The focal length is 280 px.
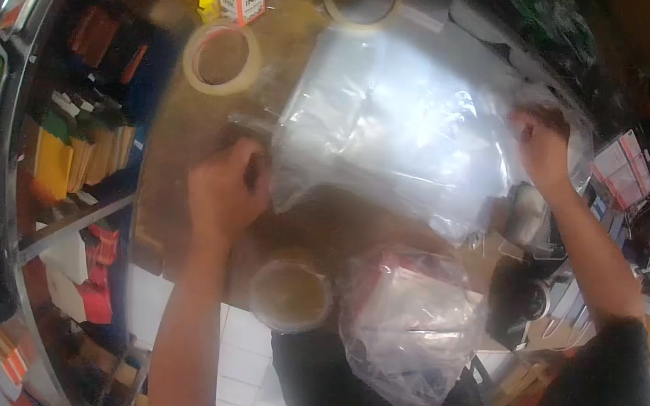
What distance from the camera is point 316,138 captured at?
336 millimetres

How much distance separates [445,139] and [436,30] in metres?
0.162

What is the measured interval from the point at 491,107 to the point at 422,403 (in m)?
0.425

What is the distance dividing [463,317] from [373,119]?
1.058 feet

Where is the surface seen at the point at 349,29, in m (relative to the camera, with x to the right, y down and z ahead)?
(0.024, -0.219, 0.307)

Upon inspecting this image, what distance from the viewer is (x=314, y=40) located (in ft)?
1.015

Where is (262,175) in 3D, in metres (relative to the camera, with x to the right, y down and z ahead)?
(-0.074, -0.032, 0.323)

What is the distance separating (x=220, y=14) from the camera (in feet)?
0.872

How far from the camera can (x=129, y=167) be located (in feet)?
1.112

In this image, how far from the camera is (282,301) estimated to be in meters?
0.290

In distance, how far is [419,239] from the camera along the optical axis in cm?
40.0

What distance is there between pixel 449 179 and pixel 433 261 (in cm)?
12.1

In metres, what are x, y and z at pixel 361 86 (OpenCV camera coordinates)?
(0.043, -0.148, 0.332)

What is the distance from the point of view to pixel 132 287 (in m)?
1.179

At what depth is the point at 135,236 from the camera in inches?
13.90

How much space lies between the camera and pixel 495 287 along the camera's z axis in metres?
0.466
